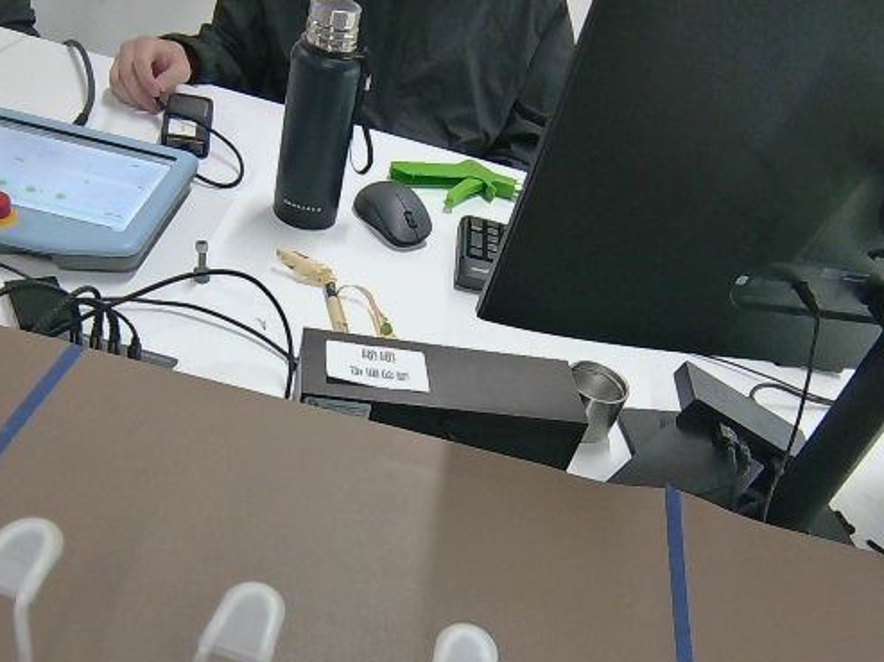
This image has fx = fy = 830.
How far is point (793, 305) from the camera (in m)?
0.61
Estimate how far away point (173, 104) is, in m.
0.99
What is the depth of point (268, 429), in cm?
51.5
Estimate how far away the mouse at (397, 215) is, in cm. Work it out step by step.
Actual size ≈ 9.3 cm
Endpoints: (366, 186), (424, 239)
Size in pixels = √((424 − 366)² + (239 − 186)²) = 79 px
Depth = focal length × actual size / size in pixels = 830 × 9.3 / 79 = 97.7 cm
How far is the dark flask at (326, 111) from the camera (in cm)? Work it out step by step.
Actual size ≈ 6.5 cm
Endpoints: (286, 107), (352, 115)
Size in pixels = √((352 − 286)² + (115 − 107)²) = 66 px
Depth = focal length × actual size / size in pixels = 830 × 6.5 / 66 = 81.7 cm
